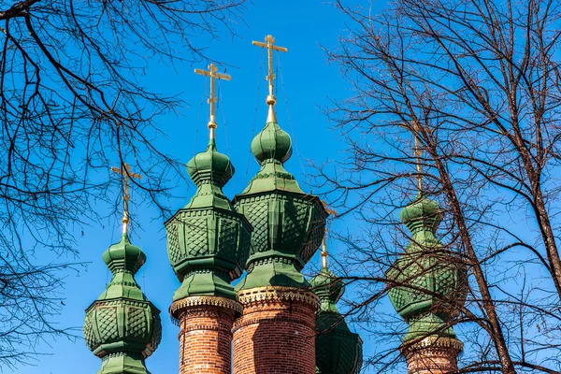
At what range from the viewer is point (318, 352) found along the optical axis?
4403cm

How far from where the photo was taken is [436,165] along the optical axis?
61.9ft

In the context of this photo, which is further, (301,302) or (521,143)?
(301,302)

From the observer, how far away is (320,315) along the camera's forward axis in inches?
1657

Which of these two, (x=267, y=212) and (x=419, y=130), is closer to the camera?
(x=419, y=130)

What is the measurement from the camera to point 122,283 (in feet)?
151

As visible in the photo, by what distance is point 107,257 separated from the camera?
47781mm

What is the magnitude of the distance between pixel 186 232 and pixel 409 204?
2015 centimetres

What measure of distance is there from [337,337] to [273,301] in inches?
220

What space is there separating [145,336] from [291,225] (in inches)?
210

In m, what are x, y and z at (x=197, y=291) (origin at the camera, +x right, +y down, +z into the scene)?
(-1.35, 1.70, 37.91)

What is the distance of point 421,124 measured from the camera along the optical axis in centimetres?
1914

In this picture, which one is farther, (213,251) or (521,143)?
(213,251)

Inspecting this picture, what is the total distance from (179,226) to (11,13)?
77.8ft

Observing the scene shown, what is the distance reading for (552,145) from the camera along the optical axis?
17.9 metres

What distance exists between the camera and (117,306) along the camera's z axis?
146 ft

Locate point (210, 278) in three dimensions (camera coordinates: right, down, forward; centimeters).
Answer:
(-115, 151, 3844)

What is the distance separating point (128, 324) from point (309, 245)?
5.56 metres

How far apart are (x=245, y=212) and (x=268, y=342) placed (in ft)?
12.5

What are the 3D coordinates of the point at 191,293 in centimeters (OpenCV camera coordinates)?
(-146, 173, 3787)

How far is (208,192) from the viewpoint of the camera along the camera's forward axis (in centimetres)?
4087
